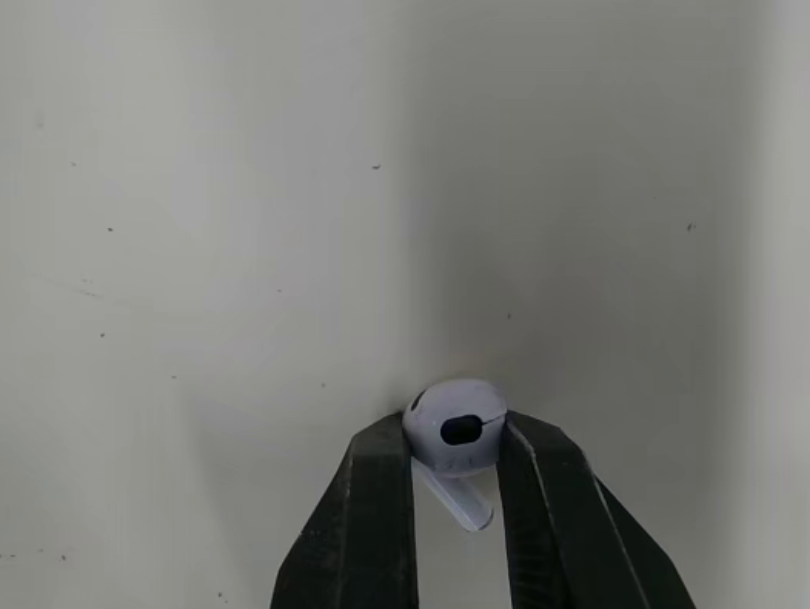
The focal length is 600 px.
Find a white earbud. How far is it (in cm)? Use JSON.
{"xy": [453, 423], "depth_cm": 9.1}
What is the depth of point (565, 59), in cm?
8.4
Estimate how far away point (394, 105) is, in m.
0.085
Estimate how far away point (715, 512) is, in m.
0.112
